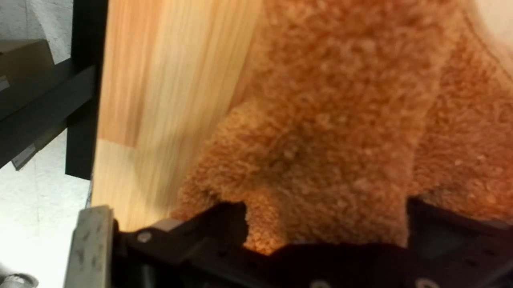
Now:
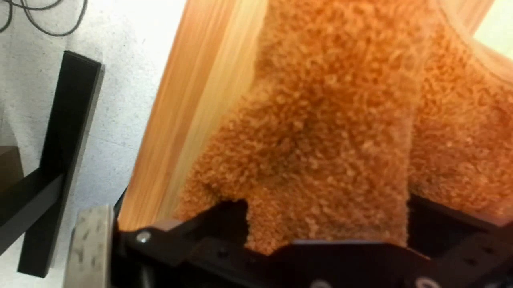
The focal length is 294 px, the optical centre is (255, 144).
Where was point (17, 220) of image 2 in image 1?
[53, 102]
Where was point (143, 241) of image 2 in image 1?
on the gripper
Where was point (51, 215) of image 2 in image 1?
[89, 115]
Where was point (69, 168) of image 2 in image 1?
[101, 61]
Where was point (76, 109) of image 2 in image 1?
out of view
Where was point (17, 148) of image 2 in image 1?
[46, 41]
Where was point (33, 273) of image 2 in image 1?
[81, 176]
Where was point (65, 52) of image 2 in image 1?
out of view
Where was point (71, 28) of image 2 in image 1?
out of view
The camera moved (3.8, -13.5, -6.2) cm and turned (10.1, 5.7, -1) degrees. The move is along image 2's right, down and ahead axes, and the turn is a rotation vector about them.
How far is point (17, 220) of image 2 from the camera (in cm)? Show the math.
Match in image 1: (53, 102)
Lens distortion: small
Corrected for the turn = (53, 102) rotated by (-10.1, -5.7, 1) degrees = (10, 149)
Shift in y = 149 - 220 = -71 px
Pixels from centre = 149 - 144 = 5 px
Depth = (focal length * move down - pixels from centre * move ahead) / shift = (294 * (-13.5) - 5 * (-6.2)) / (-71) = (-3969 - (-31)) / (-71) = -3938 / (-71) = 55.5 cm
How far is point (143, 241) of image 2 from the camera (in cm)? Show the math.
Match in image 1: it moves with the camera, so can't triangulate
Depth by eye: about 8.8 cm
